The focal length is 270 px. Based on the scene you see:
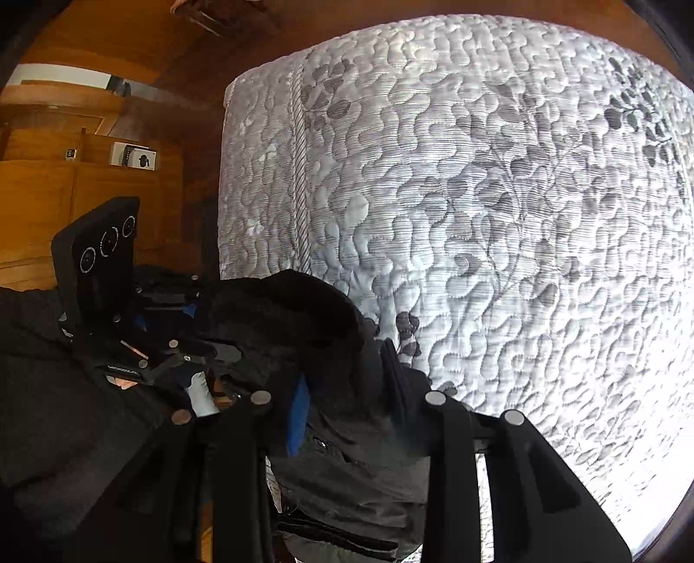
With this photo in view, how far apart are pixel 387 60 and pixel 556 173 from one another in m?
0.197

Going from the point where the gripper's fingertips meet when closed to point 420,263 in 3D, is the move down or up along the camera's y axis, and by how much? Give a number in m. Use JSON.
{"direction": "up", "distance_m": 0.053}

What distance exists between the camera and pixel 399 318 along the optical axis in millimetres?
230

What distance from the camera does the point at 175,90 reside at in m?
1.106

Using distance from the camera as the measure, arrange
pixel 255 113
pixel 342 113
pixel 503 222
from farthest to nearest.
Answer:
pixel 255 113
pixel 342 113
pixel 503 222

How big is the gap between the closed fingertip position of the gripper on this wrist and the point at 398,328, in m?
0.111

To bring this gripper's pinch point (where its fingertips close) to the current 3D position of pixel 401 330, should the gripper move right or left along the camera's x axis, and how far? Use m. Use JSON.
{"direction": "right", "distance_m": 0.047}

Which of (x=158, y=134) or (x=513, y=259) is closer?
(x=513, y=259)

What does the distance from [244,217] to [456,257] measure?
0.242 meters

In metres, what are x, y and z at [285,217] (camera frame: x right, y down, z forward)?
(-0.068, -0.072, 0.281)

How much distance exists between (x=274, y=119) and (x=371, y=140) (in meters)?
0.131

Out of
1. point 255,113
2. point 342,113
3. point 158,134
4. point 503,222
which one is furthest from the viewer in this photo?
point 158,134

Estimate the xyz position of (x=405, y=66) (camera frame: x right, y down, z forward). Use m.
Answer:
(0.058, -0.215, 0.196)

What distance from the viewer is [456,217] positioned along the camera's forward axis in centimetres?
20.3

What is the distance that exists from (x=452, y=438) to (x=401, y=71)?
0.949 feet

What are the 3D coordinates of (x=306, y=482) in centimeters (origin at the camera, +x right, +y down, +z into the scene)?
(-5.3, 26.1, 27.2)

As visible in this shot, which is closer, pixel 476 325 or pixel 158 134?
pixel 476 325

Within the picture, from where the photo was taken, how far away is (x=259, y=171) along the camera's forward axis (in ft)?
0.931

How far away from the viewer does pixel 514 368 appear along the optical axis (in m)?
0.195

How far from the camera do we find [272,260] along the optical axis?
294mm

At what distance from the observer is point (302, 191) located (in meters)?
0.269

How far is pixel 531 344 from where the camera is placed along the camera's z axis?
188 millimetres

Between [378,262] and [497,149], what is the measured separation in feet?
0.492

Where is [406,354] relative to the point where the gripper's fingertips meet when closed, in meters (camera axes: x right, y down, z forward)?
(0.052, 0.028, 0.101)

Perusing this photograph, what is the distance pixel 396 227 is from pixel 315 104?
16.8cm

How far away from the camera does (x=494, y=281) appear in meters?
0.197

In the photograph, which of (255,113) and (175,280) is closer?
(175,280)
